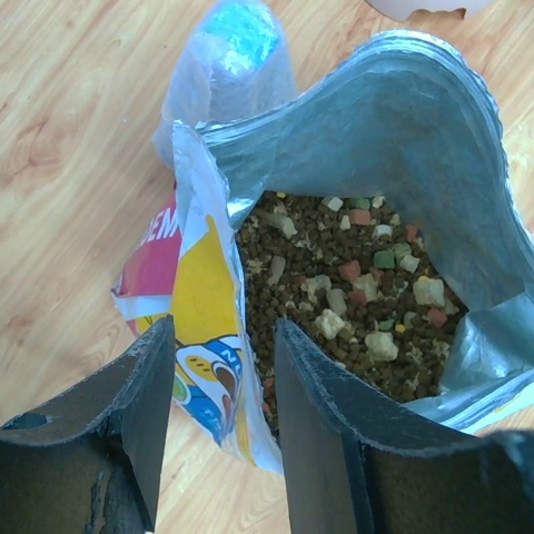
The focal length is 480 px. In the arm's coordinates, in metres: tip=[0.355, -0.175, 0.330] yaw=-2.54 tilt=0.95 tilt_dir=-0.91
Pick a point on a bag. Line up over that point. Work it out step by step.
Bag: at (402, 102)
Spot straight below the gripper: (246, 312)
Error right in the image ≈ 0.082 m
Error up in the image ≈ 0.111 m
Image right, in the arm's axes = (cos(yaw), sin(yaw)) = (cos(-2.54), sin(-2.54)) = (-0.824, -0.566)
Image up, in the arm's axes = (-sin(yaw), cos(yaw)) = (0.566, -0.824)
Move = error right × image right + error up × image up = 0.082 × (-0.824, -0.566) + 0.111 × (0.566, -0.824) = (-0.005, -0.138) m
Goal = tip + move = (0.355, -0.175) + (-0.005, -0.138) = (0.350, -0.313) m
Distance to move = √((-0.005)² + (-0.138)²) = 0.138 m
Lined up to begin with (within 0.02 m)? 0.138 ≥ 0.02, so no
